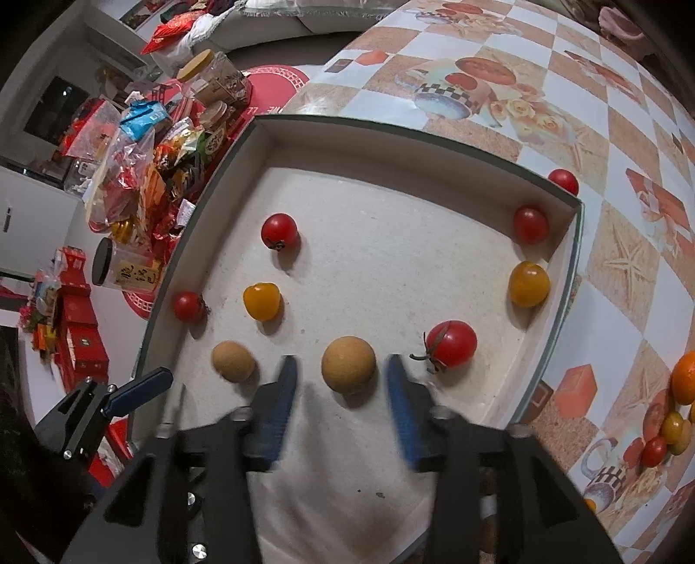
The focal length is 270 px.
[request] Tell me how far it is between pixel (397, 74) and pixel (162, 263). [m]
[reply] 0.527 m
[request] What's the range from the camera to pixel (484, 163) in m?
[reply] 0.103 m
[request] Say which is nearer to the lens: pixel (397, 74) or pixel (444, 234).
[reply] pixel (444, 234)
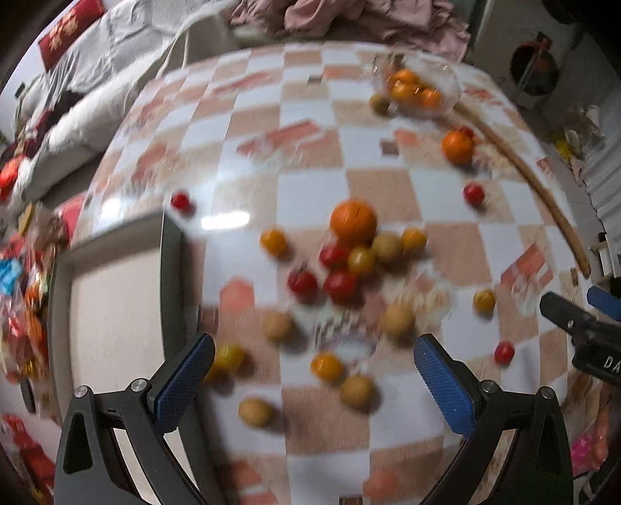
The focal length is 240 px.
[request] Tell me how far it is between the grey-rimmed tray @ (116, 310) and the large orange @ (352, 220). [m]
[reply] 0.240 m
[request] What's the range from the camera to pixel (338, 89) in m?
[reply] 0.266 m
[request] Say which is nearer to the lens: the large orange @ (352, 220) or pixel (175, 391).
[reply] pixel (175, 391)
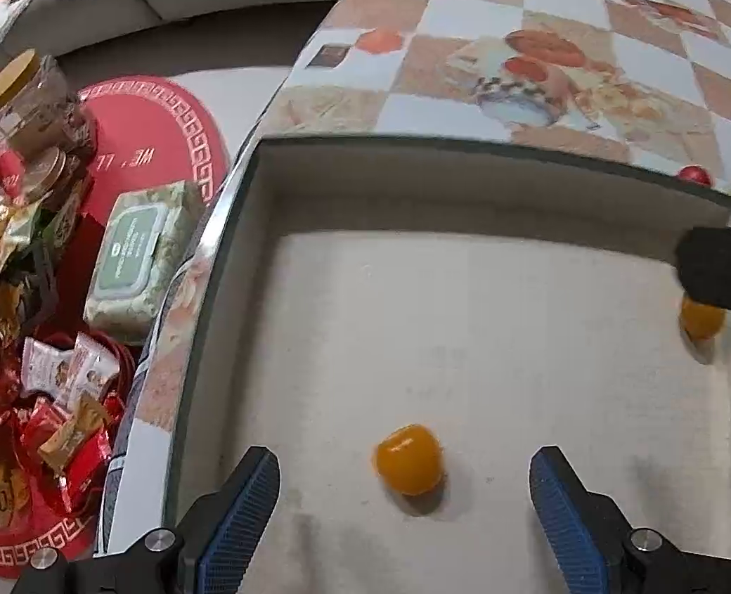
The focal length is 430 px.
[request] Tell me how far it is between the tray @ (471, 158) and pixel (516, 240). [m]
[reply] 0.039 m
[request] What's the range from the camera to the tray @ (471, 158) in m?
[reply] 0.157 m
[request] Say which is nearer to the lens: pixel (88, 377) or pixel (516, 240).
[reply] pixel (516, 240)
